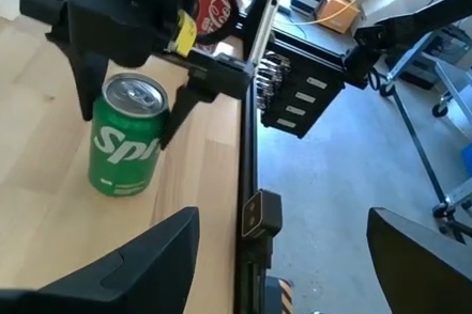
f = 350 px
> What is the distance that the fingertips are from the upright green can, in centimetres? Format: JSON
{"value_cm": 21.6}
